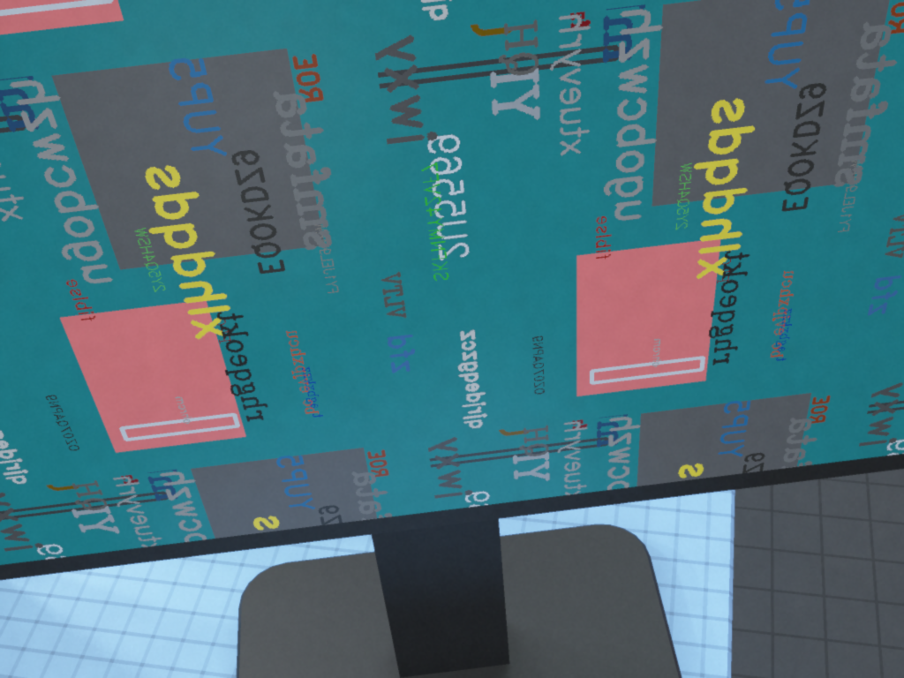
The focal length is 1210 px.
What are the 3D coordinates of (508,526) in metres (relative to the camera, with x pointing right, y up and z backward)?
(0.031, -0.104, -0.672)

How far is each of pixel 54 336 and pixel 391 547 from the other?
0.183 m

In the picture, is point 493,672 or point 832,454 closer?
point 832,454

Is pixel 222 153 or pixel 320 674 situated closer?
pixel 222 153

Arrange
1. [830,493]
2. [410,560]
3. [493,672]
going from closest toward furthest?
[410,560] < [493,672] < [830,493]

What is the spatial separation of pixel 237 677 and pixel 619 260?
0.324m

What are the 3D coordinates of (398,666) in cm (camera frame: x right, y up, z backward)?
(-2.6, -16.1, -59.1)

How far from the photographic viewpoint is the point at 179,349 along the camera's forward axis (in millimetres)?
416

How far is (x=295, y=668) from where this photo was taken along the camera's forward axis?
0.606 m

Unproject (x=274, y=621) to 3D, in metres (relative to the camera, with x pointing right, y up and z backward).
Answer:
(-0.092, -0.147, -0.627)

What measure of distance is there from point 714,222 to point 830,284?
56 mm

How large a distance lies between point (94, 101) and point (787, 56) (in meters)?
0.203

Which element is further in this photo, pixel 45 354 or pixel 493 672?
pixel 493 672

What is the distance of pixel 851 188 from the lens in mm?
395

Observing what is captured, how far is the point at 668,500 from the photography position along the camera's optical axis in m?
0.677

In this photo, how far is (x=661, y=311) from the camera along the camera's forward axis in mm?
426

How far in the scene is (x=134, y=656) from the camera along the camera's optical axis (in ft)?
2.067

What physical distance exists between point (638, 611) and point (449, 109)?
343 mm

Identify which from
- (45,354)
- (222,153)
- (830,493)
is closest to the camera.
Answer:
(222,153)

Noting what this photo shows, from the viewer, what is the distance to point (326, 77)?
347 mm

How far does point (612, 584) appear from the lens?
62.8cm

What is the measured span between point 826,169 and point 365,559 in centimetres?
35.6

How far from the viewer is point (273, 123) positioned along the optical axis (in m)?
0.356
